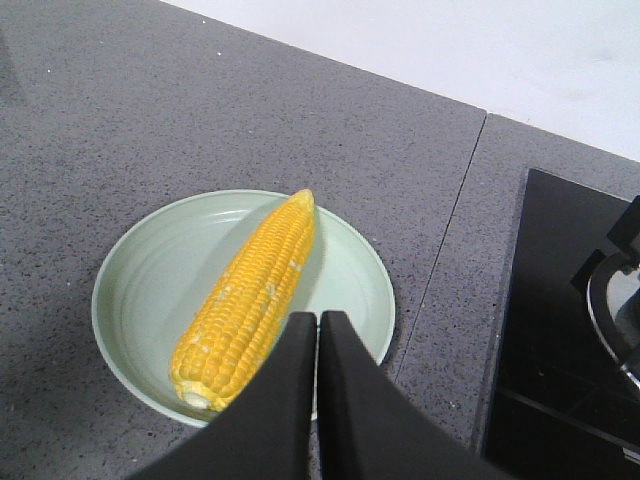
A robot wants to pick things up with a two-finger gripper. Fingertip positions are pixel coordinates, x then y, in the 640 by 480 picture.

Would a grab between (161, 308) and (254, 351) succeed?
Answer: No

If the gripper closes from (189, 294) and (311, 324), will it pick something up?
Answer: Yes

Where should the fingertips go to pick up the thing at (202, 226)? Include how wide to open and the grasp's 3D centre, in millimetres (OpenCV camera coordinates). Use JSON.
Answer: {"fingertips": [[207, 287], [298, 325]], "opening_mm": 66, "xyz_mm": [-44, 54, 322]}

